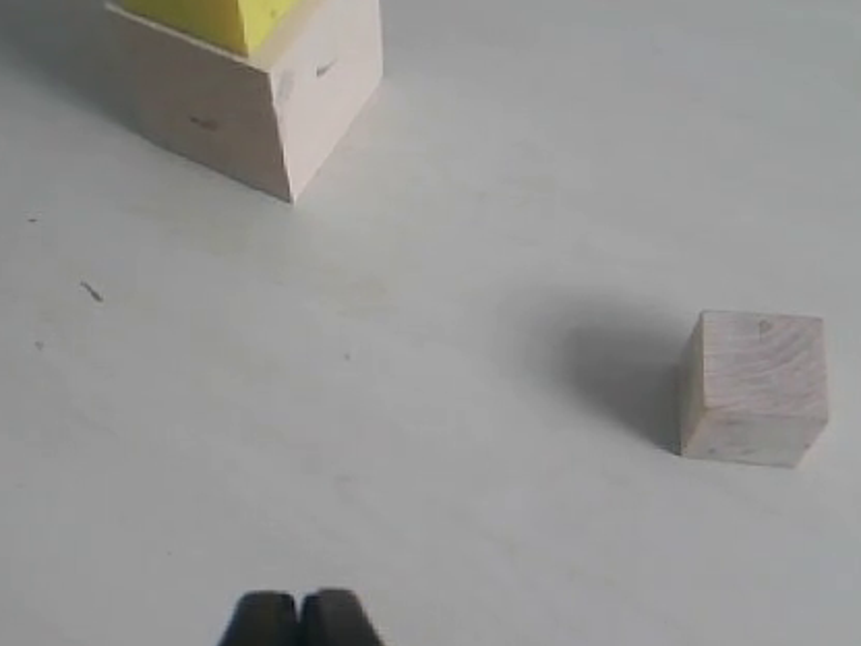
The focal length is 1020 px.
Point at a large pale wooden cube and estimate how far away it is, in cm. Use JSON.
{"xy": [263, 114], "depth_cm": 40.5}
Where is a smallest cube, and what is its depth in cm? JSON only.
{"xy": [756, 367], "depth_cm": 34.2}
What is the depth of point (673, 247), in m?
0.415
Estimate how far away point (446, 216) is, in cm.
43.7
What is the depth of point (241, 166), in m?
0.448
